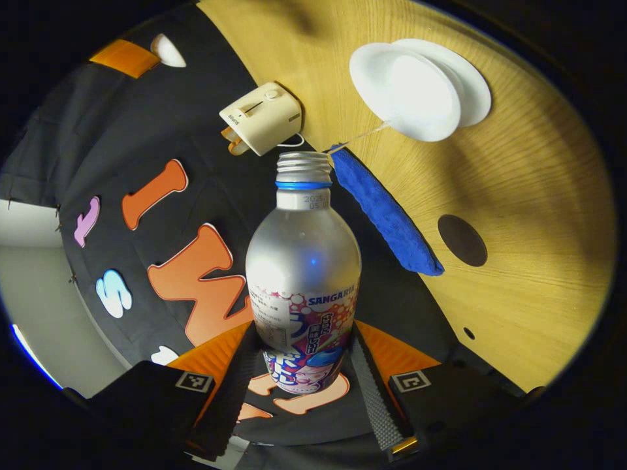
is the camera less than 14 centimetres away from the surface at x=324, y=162 Yep
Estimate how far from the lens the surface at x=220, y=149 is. 58.0 centimetres
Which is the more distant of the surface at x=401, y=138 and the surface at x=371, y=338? The surface at x=401, y=138
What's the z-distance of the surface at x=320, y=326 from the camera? 9.6 centimetres
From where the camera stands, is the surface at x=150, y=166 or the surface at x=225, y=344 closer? The surface at x=225, y=344
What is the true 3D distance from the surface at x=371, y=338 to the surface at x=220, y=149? 69.9 centimetres
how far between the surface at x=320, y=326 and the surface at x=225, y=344 5.8 centimetres
